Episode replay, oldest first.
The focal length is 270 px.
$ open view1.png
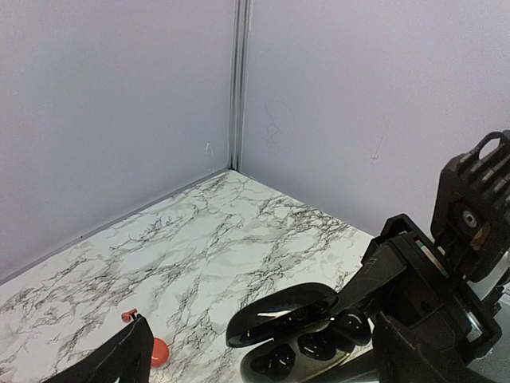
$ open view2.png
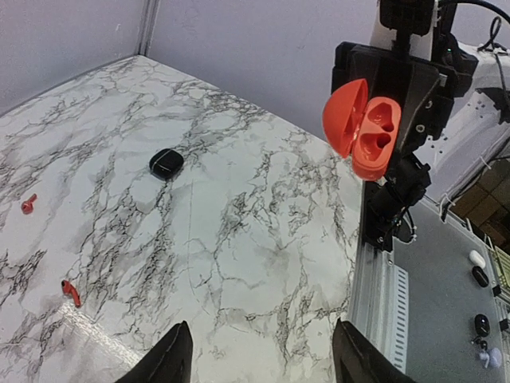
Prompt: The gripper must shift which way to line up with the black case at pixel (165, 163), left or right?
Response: left

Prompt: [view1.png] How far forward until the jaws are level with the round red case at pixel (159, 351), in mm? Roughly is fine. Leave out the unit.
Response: 150

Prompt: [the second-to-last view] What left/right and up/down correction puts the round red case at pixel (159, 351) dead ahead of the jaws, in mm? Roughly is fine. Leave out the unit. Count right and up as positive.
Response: [-152, -265]

